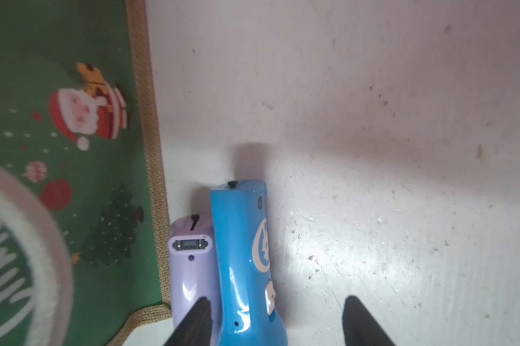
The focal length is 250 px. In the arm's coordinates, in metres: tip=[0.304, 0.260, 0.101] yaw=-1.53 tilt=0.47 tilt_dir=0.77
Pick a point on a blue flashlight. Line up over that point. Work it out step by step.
Blue flashlight: at (245, 285)
Spot straight below the gripper: (317, 234)
Error right in the picture ≈ -0.037 m
Error up in the picture ≈ -0.024 m
Picture right, in the arm's axes = (cos(yaw), sin(yaw)) = (cos(-1.53), sin(-1.53)) = (0.041, -0.999)
Picture up, in the arm's axes = (-sin(yaw), cos(yaw)) = (0.999, 0.041)
Move = error right * picture right + error up * picture up = -0.037 * (0.041, -0.999) + (-0.024) * (0.999, 0.041) = (-0.025, 0.036) m
Goal = tip + move = (0.304, 0.260) + (-0.025, 0.036) = (0.279, 0.296) m
Length of the move = sqrt((-0.025)^2 + 0.036^2) = 0.044 m
Lined up before moving (within 0.02 m)? 0.044 >= 0.02, so no
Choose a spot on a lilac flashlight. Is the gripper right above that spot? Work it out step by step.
Lilac flashlight: at (190, 274)
Spot straight below the gripper: (317, 234)
Error right in the picture ≈ -0.078 m
Error up in the picture ≈ -0.025 m
Picture right, in the arm's axes = (cos(yaw), sin(yaw)) = (cos(-1.53), sin(-1.53)) = (0.041, -0.999)
Picture up, in the arm's axes = (-sin(yaw), cos(yaw)) = (0.999, 0.041)
Move = error right * picture right + error up * picture up = -0.078 * (0.041, -0.999) + (-0.025) * (0.999, 0.041) = (-0.028, 0.077) m
Goal = tip + move = (0.304, 0.260) + (-0.028, 0.077) = (0.276, 0.337) m
Length of the move = sqrt((-0.028)^2 + 0.077^2) = 0.082 m
Lined up (within 0.02 m)? 0.082 >= 0.02, so no
